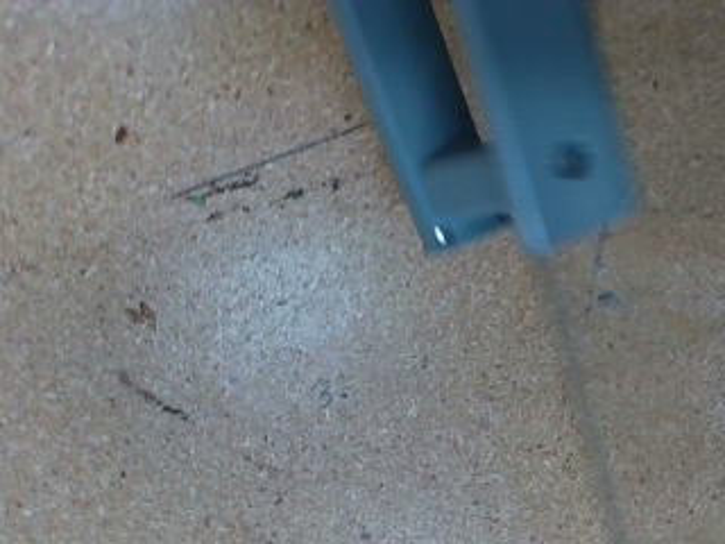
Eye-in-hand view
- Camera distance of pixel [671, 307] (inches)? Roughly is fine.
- 9 in
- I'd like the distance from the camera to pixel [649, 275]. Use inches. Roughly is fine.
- 9 in
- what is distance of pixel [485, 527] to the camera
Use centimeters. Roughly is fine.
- 23 cm
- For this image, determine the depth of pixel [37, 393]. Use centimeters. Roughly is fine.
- 21 cm
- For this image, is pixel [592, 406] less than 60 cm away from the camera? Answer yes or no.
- yes
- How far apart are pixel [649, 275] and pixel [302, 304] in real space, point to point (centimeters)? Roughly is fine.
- 11 cm
